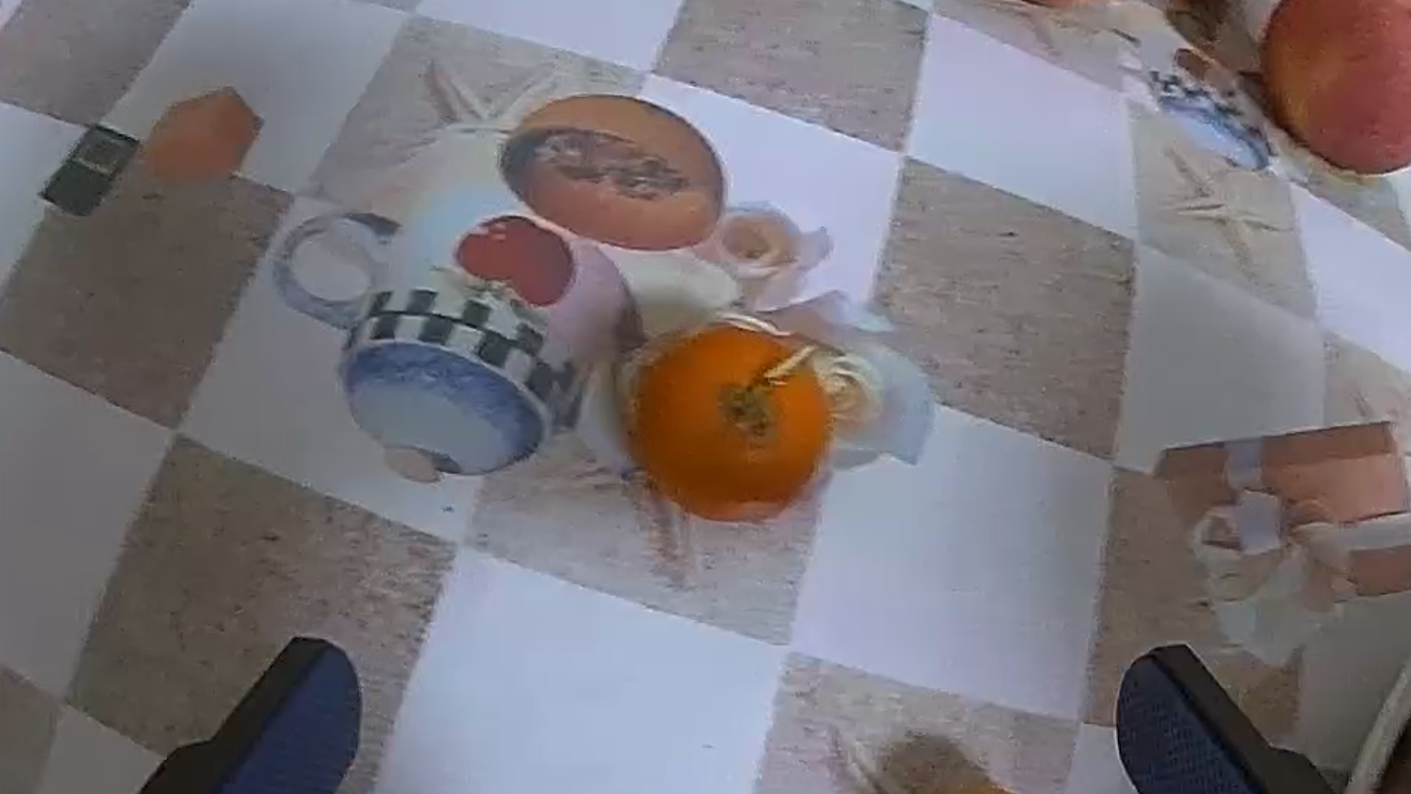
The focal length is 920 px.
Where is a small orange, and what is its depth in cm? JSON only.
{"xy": [727, 408], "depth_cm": 15.8}
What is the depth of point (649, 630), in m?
0.167
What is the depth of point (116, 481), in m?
0.156
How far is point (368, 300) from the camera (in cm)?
18.4
